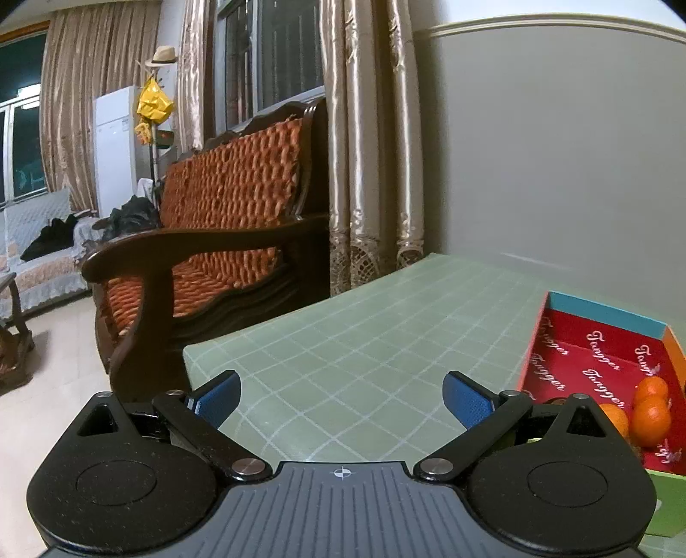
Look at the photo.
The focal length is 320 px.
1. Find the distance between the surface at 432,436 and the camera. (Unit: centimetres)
roughly 22.0cm
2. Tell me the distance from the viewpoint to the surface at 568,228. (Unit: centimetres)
roughly 51.2cm
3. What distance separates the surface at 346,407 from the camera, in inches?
roughly 10.1in
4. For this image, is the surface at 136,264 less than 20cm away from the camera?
no
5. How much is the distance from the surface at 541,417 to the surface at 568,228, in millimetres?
roughly 601mm
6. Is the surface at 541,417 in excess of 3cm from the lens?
yes
